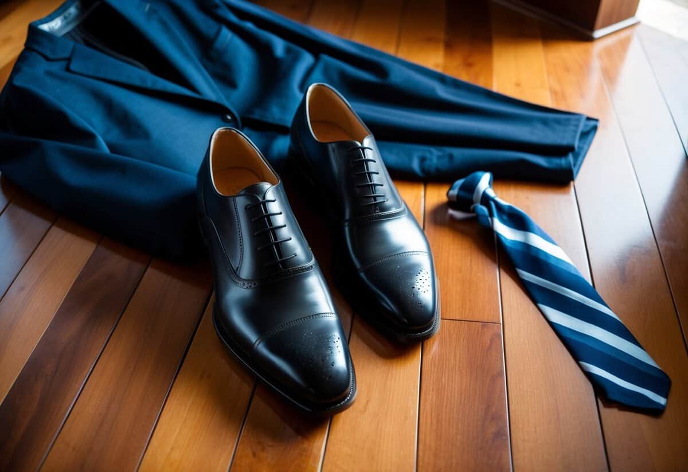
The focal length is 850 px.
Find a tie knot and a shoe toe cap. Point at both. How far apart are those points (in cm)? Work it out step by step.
Tie knot: at (470, 191), depth ≈ 85.4 cm
Shoe toe cap: at (309, 360), depth ≈ 68.7 cm
Gap in the image plane ≈ 21.1 cm
Depth gap = 85.4 - 68.7 = 16.7 cm
Distance = √(gap in the image plane² + depth gap²) = √(21.1² + 16.7²) = 26.9 cm
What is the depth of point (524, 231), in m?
0.825
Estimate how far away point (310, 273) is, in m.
0.743
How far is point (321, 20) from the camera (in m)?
1.145
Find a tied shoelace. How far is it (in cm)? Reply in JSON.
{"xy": [269, 229], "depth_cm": 73.3}
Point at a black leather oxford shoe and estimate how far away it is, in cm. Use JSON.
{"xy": [269, 281], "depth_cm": 72.9}
